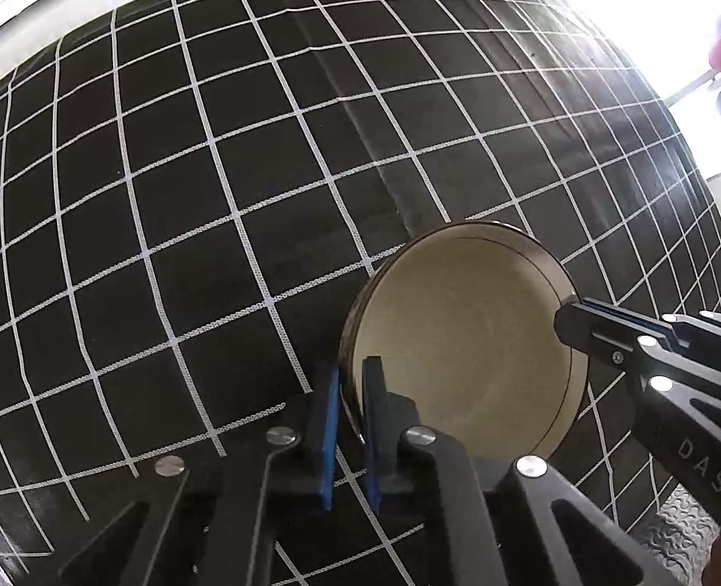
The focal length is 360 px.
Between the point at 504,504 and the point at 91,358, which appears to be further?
the point at 91,358

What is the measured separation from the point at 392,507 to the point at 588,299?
0.12m

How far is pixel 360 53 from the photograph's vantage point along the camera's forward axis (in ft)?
0.65

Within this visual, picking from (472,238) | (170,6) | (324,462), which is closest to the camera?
(324,462)

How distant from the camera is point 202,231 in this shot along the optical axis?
0.540ft

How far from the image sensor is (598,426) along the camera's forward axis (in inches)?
7.55

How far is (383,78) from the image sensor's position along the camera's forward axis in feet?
0.65

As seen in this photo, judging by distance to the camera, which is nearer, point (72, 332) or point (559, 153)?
point (72, 332)

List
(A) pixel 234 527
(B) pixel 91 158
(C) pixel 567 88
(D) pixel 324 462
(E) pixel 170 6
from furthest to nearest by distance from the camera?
1. (C) pixel 567 88
2. (E) pixel 170 6
3. (B) pixel 91 158
4. (D) pixel 324 462
5. (A) pixel 234 527

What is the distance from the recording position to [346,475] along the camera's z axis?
0.16m

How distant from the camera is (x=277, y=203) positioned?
174mm

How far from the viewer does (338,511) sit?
0.515ft

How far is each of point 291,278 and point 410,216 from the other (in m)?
0.07

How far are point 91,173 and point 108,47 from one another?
0.11 meters

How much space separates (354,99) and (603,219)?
7.71 inches

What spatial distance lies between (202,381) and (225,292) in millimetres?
45

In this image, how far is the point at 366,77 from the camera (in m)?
0.20

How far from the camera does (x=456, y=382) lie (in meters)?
0.14

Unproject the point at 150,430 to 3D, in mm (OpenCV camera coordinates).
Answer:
(-102, 69, 146)

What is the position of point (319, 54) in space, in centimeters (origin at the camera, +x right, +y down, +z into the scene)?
(-2.5, -15.2, 19.2)

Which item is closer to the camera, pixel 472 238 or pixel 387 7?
pixel 472 238

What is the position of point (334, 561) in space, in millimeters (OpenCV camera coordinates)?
(-12, 144, 151)

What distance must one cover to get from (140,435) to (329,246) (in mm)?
137
